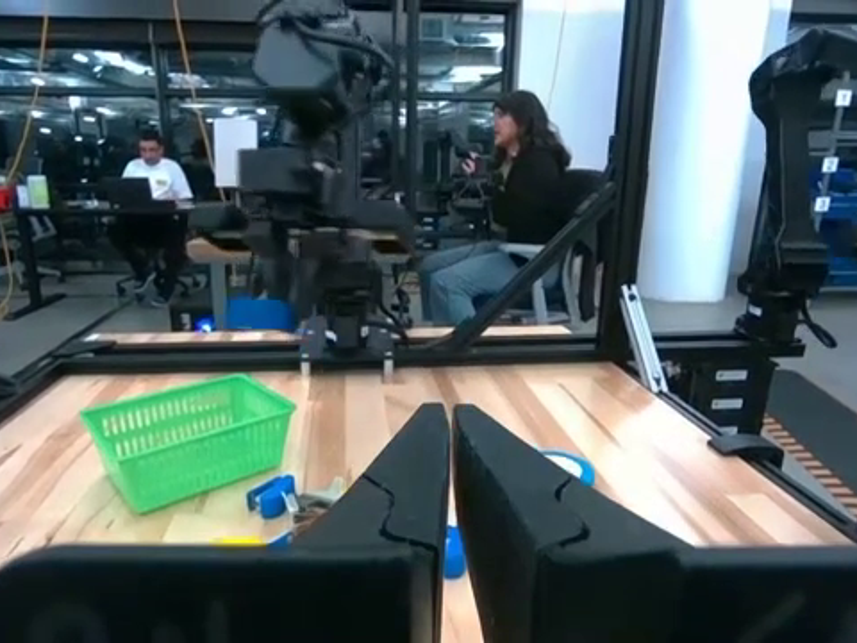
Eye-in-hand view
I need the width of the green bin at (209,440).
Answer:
Roughly 0.153m.
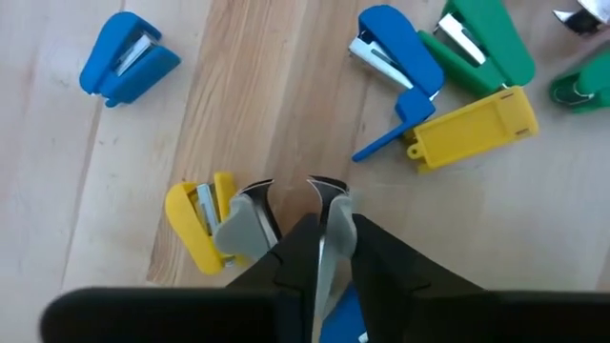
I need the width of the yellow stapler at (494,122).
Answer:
Roughly 0.016m.
